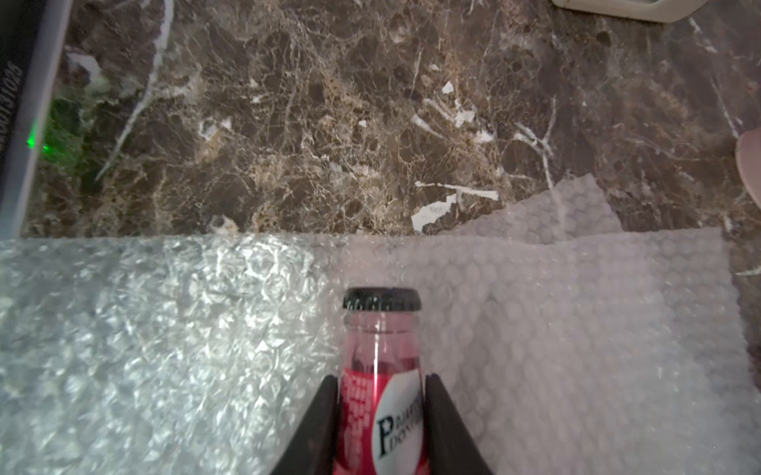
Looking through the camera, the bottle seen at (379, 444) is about 7.3 cm away.
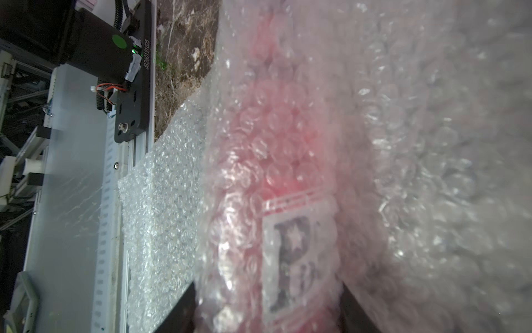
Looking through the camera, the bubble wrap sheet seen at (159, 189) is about 19.8 cm away.
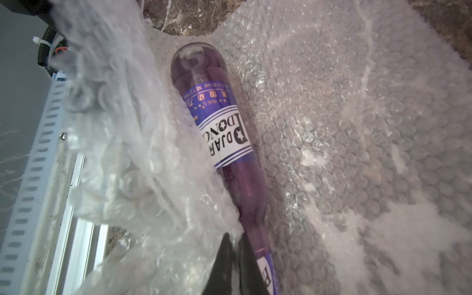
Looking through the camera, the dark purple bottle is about 13.6 cm away.
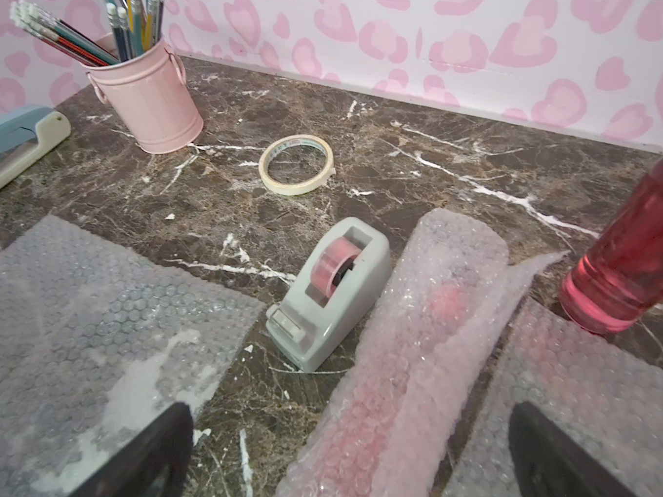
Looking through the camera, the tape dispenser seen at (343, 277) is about 26.2 cm away.
